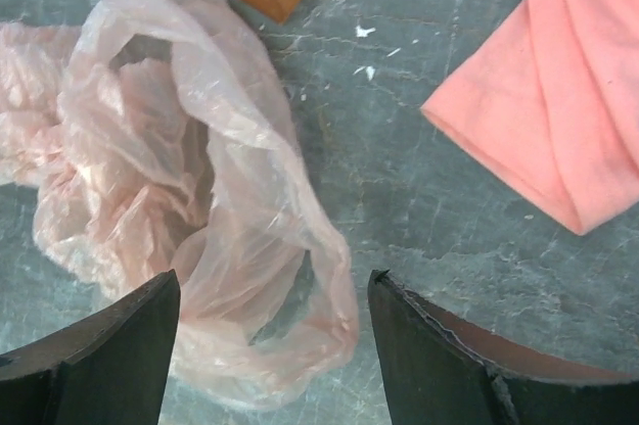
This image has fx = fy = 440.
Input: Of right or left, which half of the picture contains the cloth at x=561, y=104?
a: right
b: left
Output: a
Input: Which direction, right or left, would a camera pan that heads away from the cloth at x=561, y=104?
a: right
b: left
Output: b
